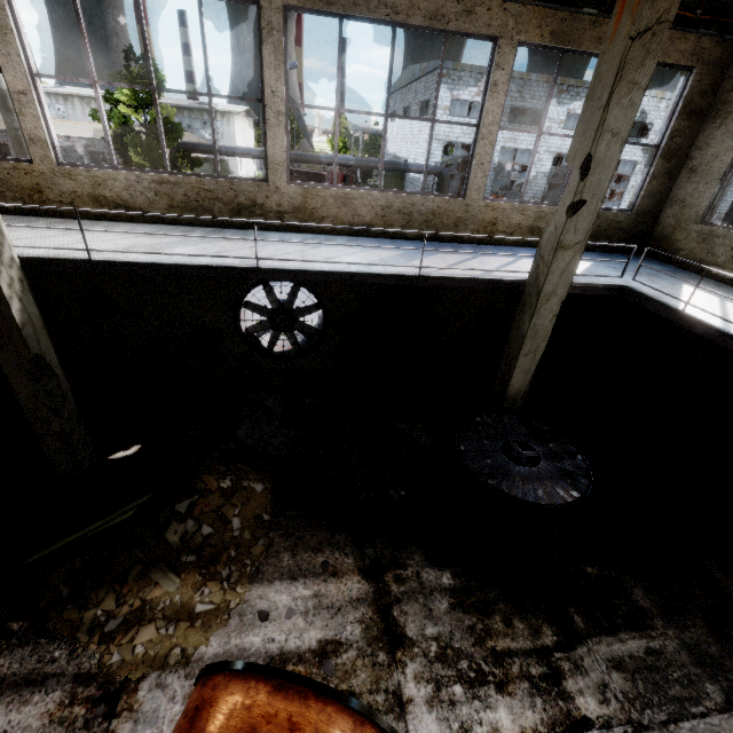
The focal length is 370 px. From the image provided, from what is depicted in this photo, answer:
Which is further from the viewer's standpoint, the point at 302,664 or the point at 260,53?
the point at 260,53

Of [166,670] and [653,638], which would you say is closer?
[166,670]

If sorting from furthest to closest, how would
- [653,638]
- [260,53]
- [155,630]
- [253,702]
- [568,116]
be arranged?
[568,116], [260,53], [653,638], [155,630], [253,702]

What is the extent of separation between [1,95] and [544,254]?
1373 centimetres

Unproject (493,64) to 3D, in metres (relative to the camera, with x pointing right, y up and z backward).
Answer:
(2.32, 5.53, -6.71)

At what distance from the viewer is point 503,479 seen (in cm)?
541

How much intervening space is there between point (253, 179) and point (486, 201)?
15.9 feet

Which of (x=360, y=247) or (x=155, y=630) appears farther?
(x=360, y=247)

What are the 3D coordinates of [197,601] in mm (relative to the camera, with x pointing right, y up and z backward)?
(-2402, -3346, -5211)

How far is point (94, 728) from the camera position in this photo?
4.08 metres

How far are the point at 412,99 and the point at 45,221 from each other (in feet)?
110

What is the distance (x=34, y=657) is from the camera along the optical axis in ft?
15.0

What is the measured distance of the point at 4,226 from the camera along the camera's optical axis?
15.7 feet

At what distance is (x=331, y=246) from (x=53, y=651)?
23.5 feet

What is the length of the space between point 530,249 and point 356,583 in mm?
7763

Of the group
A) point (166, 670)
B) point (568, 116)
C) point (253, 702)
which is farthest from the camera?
point (568, 116)

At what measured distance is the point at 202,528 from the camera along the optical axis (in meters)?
5.75

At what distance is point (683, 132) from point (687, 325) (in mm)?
5090

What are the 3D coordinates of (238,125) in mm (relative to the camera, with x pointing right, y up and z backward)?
(-15527, 29314, -44562)

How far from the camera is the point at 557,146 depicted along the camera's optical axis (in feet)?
92.5

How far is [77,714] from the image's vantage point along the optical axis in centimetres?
416

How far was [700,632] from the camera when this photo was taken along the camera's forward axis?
5.49 metres

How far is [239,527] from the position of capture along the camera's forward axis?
6.05 metres
